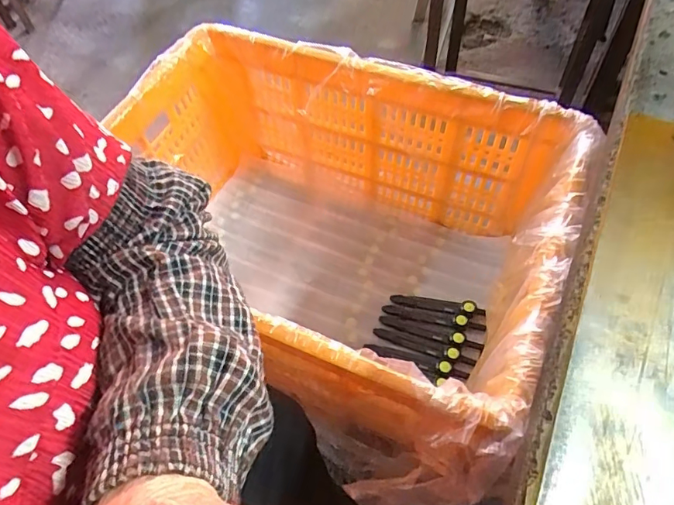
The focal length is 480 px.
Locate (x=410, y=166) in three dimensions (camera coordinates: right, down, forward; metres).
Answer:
(0.101, -0.117, 0.655)

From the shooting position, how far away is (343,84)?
598 mm

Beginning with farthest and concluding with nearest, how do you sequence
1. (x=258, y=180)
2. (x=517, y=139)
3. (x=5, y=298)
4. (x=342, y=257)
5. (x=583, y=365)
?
(x=258, y=180) > (x=342, y=257) > (x=517, y=139) > (x=583, y=365) > (x=5, y=298)

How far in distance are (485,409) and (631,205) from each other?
171 millimetres

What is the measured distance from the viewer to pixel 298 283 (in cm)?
67.4

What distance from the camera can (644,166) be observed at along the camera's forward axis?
0.886 ft

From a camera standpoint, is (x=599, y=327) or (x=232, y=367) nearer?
(x=232, y=367)

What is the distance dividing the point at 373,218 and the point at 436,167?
0.13 metres

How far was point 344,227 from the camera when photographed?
2.340 feet

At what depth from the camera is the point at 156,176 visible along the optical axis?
30.0 cm

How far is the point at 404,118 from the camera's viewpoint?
0.60 metres

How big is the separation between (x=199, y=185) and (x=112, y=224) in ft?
0.21

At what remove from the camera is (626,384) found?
0.21m

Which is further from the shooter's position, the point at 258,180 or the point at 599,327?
the point at 258,180

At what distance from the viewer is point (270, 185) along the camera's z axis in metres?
0.78

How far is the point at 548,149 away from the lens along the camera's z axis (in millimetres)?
542

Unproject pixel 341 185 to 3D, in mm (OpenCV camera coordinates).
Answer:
(7, -104, 752)

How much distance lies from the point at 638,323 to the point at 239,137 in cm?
63.9

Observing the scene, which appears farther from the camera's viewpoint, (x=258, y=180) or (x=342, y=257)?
(x=258, y=180)

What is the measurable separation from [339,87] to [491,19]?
4.808 feet

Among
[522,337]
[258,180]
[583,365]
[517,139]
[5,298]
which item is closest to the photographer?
[5,298]

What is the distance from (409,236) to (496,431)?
1.284 feet

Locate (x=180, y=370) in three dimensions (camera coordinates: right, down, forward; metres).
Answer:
(-0.062, 0.047, 0.191)
